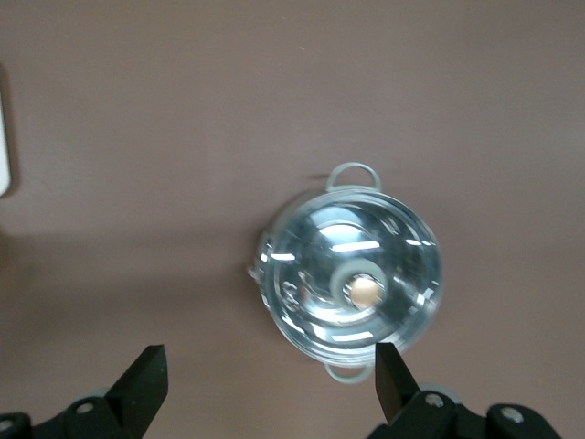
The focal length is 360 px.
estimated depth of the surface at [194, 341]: 59.7 centimeters
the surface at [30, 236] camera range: 56.3 centimeters
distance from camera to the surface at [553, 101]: 59.8 centimeters
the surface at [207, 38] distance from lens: 55.4 centimeters
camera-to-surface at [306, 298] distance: 52.9 centimeters
